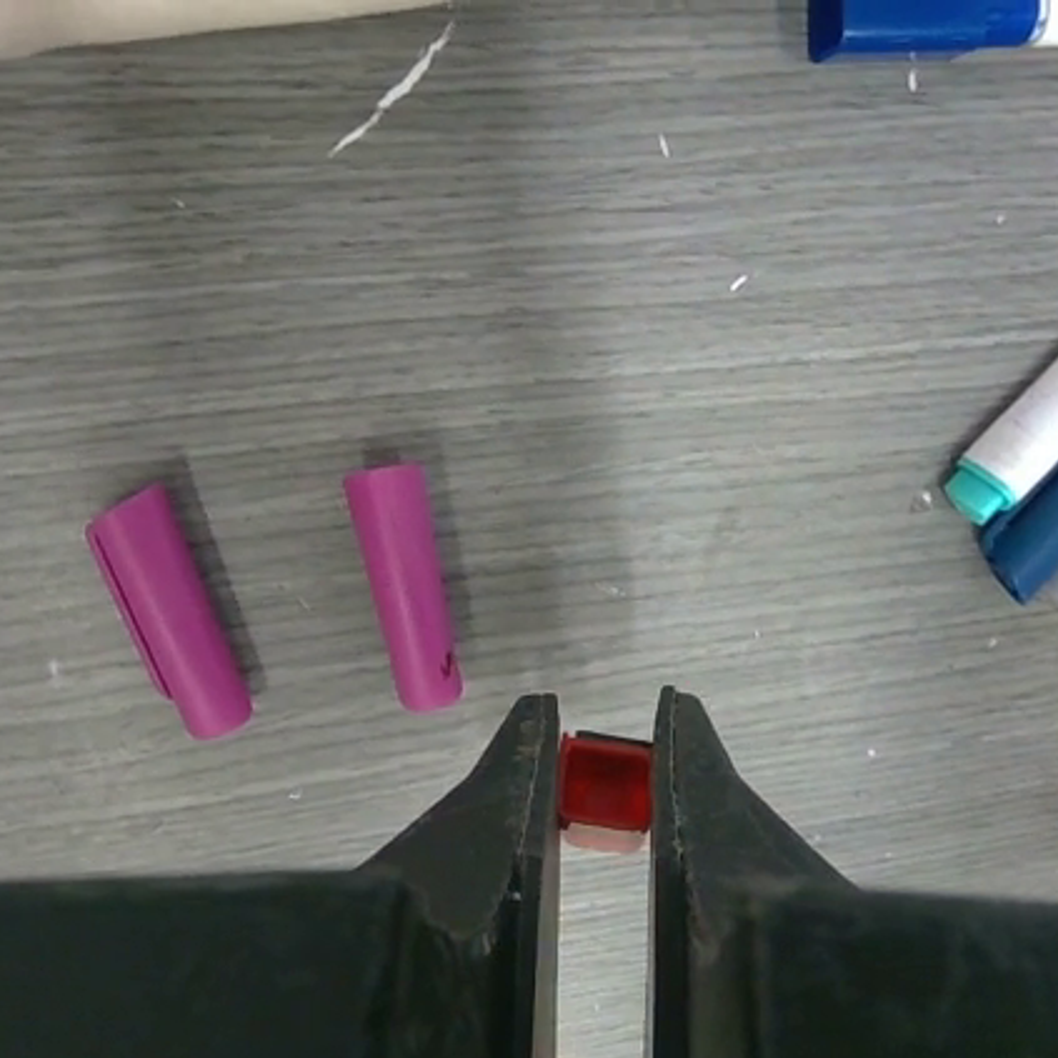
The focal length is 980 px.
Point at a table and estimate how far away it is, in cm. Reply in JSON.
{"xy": [761, 376], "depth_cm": 16.9}
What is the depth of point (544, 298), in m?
0.16
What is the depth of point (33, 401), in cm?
14.9
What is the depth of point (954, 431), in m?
0.18
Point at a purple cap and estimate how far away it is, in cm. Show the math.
Location: (403, 584)
Opposite edges: (382, 465), (427, 711)
Size in pixels = sqrt((427 - 382)^2 + (711 - 465)^2) = 250 px
Actual size ≈ 4.2 cm
Distance = focal length * actual size / size in pixels = 980 * 4.2 / 250 = 16.5 cm
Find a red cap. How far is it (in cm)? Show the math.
Location: (606, 781)
Opposite edges: (605, 736), (605, 846)
Size in pixels = 846 - 736 = 110 px
Actual size ≈ 1.6 cm
Distance = focal length * actual size / size in pixels = 980 * 1.6 / 110 = 14.3 cm
